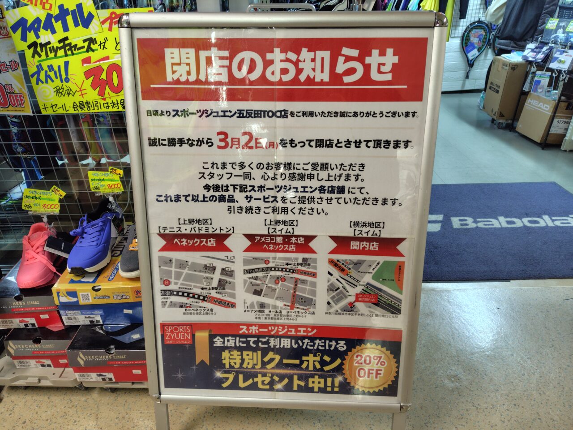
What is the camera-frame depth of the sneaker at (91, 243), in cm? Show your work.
Edges: (86, 215), (86, 273)
Actual span parallel to the image plane ~ 16.7 cm
Span in the image = 273 - 215 = 58 px
Focal length ~ 380 px
Depth = focal length * actual span / span in the image = 380 * 16.7 / 58 = 109.4 cm
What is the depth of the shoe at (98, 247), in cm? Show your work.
Edges: (86, 215), (86, 273)
Actual span parallel to the image plane ~ 16.7 cm
Span in the image = 273 - 215 = 58 px
Depth = focal length * actual span / span in the image = 380 * 16.7 / 58 = 109.4 cm
